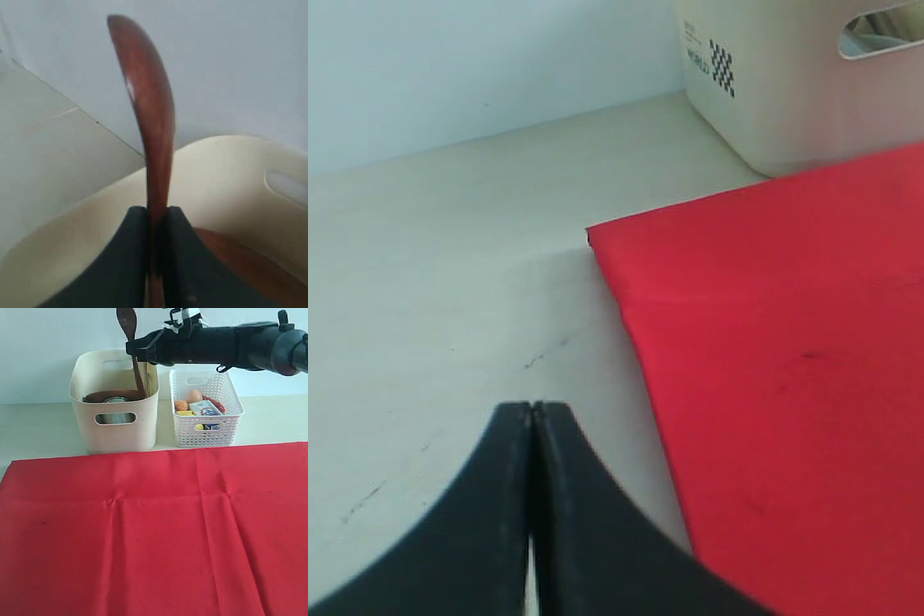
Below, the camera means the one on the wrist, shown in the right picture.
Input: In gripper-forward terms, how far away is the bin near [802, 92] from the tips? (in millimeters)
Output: 341 millimeters.
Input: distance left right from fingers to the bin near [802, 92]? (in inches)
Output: Right by 7.1 inches.
